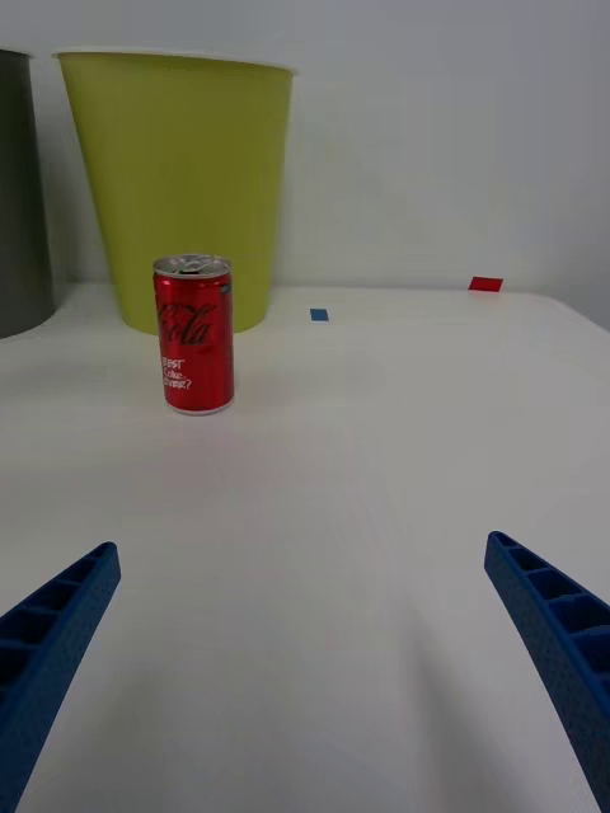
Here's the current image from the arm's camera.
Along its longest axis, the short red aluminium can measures 11.0 cm.
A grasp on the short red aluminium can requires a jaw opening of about 5.1 cm.
